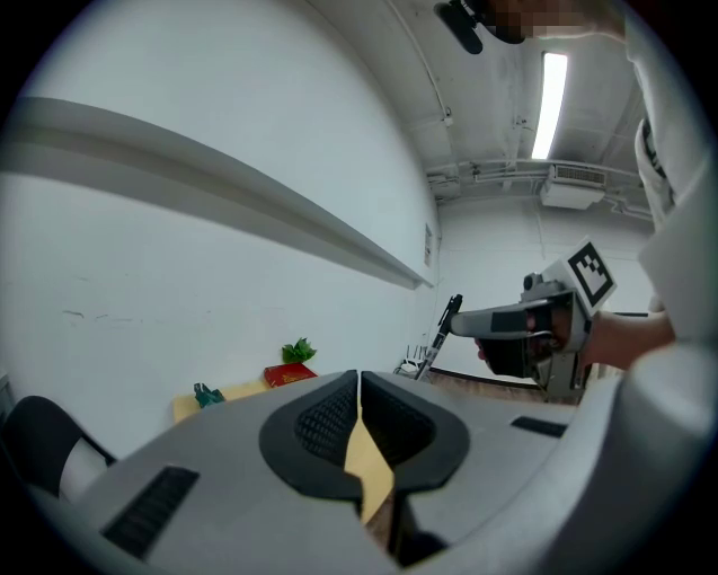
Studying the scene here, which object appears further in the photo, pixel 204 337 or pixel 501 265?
pixel 501 265

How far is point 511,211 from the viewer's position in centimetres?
228.2

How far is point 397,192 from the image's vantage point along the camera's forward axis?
1.34 metres

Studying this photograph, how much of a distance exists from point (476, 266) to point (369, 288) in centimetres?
231.3

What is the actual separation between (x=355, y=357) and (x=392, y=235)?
0.98 m

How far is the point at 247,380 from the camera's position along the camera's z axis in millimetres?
582

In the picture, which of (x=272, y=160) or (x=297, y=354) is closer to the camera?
(x=272, y=160)

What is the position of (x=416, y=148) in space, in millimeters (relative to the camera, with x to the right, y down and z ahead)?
(800, -1950, 1913)

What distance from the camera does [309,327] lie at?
86.0cm

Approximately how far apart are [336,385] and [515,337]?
0.17 metres

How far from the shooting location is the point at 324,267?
0.92 metres

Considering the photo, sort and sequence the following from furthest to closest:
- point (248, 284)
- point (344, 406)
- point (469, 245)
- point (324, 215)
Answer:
point (469, 245) → point (324, 215) → point (248, 284) → point (344, 406)

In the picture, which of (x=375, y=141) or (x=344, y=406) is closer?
(x=344, y=406)

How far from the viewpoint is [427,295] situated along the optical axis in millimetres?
2664

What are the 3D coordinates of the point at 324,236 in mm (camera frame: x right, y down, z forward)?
(-193, -283, 904)

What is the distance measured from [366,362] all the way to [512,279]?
266.7cm

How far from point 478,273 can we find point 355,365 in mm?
2562

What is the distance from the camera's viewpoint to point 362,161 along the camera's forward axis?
0.89m

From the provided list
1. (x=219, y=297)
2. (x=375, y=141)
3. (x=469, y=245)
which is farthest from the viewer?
(x=469, y=245)

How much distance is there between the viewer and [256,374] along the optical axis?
24.27 inches

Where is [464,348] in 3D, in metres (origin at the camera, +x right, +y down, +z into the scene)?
(1.732, 1.009, 2.427)

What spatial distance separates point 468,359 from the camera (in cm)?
236.7

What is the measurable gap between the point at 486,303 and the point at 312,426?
3.13 metres
